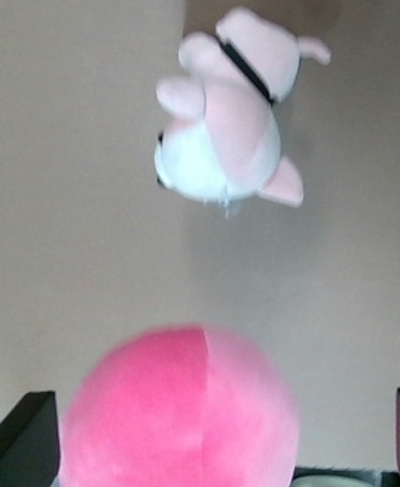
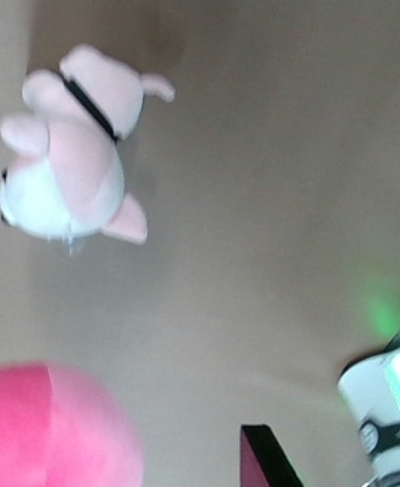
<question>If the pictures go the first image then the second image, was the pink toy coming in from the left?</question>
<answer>No</answer>
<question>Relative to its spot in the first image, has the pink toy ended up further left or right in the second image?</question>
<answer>Left</answer>
